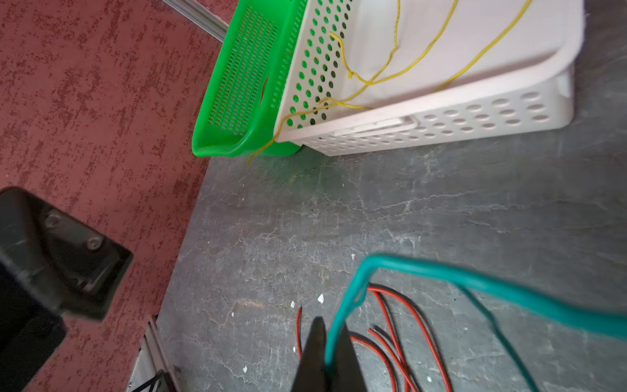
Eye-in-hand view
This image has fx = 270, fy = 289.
Estimate the distance from the camera to point <495, 388>.
[A] 17 centimeters [B] 5 centimeters [C] 7 centimeters [D] 11 centimeters
=> A
What depth would a depth sensor at the camera report for point <594, 167>?
[A] 16 centimeters [B] 30 centimeters [C] 8 centimeters [D] 4 centimeters
=> A
Farther one, point <533, 10> or point <282, 280>?
[A] point <533, 10> [B] point <282, 280>
=> B
Q: distance between point <533, 10> and point <188, 26>?
[A] 76 centimeters [B] 148 centimeters
=> A
Report the point-to-point distance between point <548, 333> and point <594, 167>.
[A] 6 centimeters [B] 4 centimeters [C] 3 centimeters [D] 10 centimeters
=> D
I want to know how far point <548, 333> is from the camera.
[A] 16 centimeters [B] 23 centimeters
=> A
I want the one farther from the camera, point <341, 254> or point <188, 26>.
[A] point <341, 254> [B] point <188, 26>
=> B
